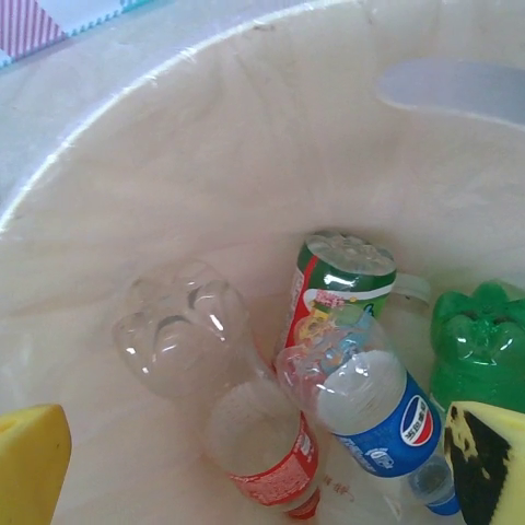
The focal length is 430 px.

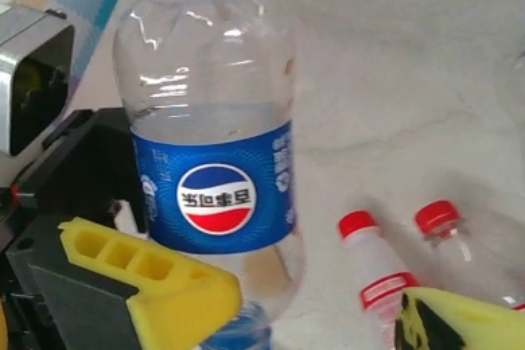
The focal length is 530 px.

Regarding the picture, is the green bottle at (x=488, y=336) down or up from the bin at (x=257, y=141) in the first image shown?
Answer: down
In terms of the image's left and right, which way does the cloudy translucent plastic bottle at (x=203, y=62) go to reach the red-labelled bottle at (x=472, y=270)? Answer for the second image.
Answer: right
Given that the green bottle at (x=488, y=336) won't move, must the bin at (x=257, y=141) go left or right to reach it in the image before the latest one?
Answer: right
